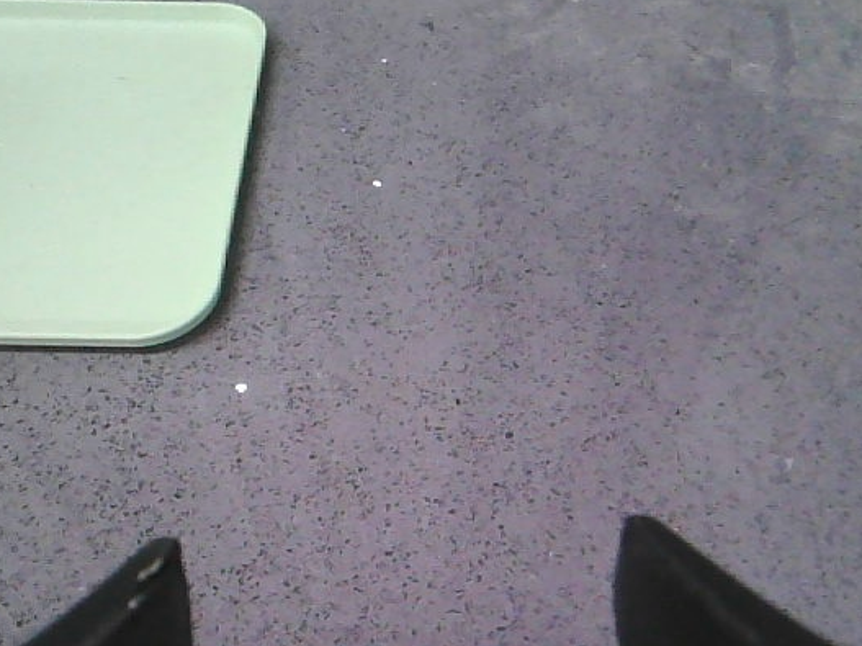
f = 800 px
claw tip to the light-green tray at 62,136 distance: 410 mm
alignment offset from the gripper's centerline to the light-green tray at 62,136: 188 mm left and 33 mm up
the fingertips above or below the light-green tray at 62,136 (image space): below
